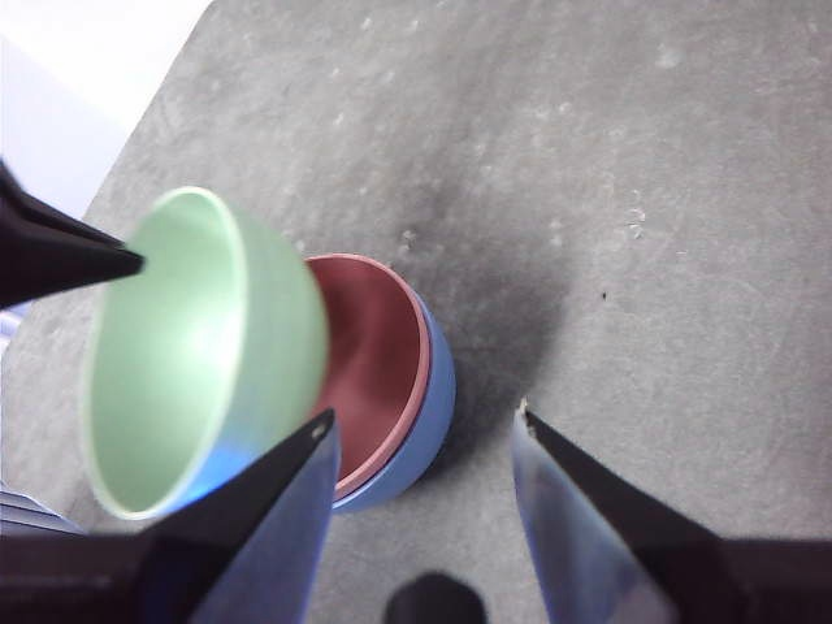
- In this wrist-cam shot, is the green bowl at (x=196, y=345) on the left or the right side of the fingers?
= left
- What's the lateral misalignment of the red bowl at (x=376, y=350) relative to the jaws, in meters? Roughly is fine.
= left: 0.03
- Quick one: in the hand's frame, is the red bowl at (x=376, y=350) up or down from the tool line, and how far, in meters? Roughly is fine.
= down: 0.10
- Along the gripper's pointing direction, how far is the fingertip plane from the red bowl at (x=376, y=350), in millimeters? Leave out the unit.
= 245
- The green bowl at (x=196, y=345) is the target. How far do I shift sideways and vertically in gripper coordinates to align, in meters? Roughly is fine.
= left: 0.13 / down: 0.07
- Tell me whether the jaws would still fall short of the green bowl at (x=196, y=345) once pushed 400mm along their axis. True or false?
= False.
